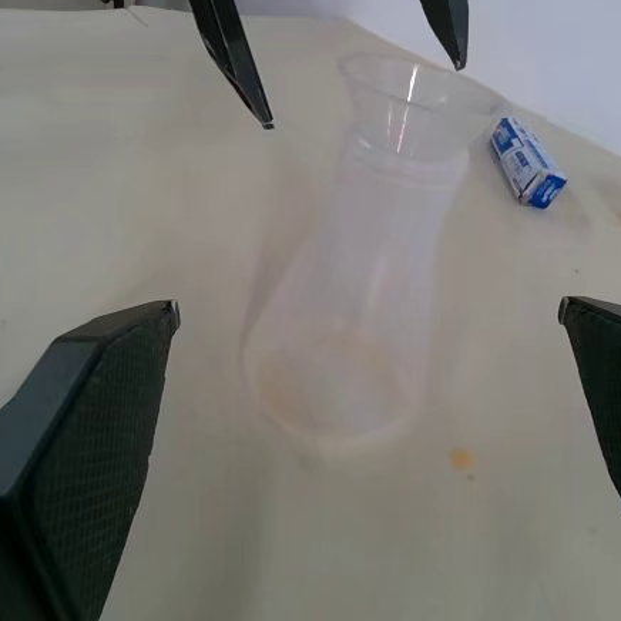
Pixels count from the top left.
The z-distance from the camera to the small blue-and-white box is 19 inches.
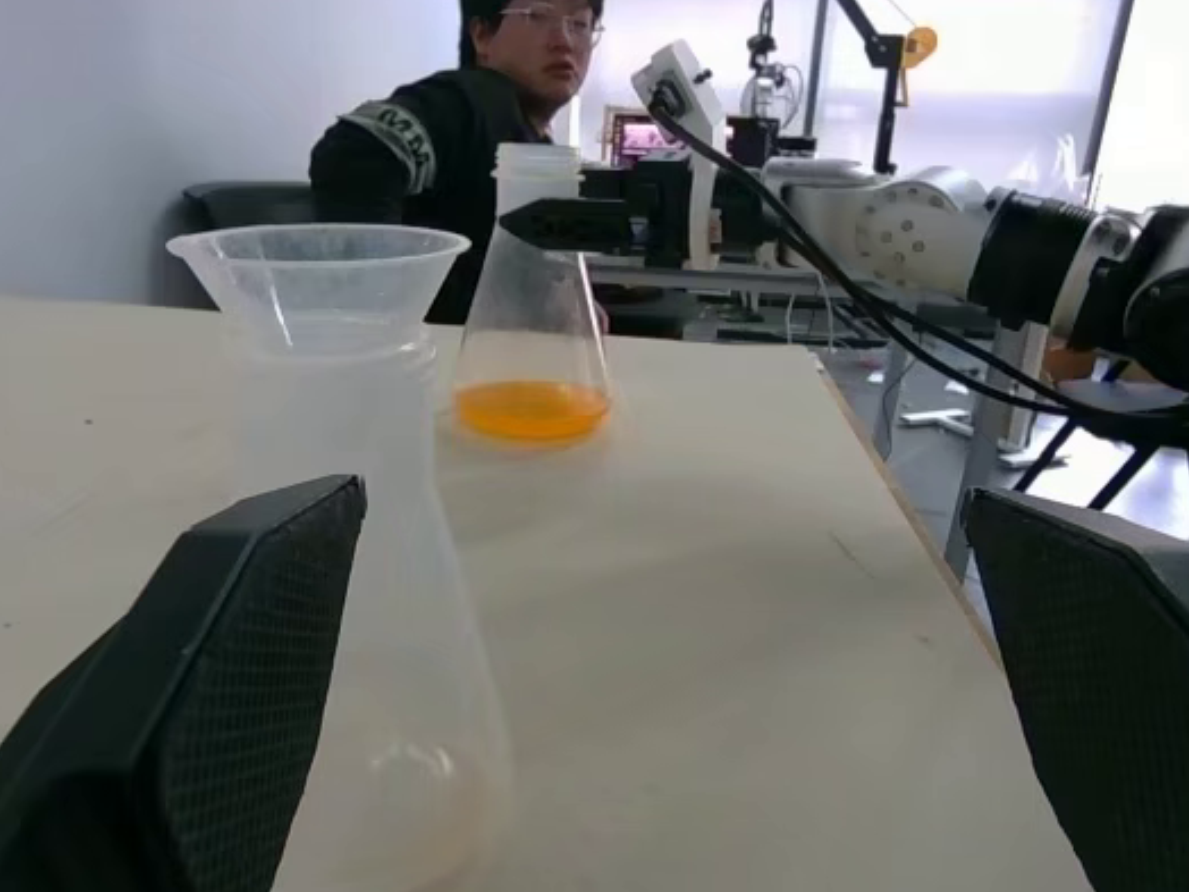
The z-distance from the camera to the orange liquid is 18 inches.
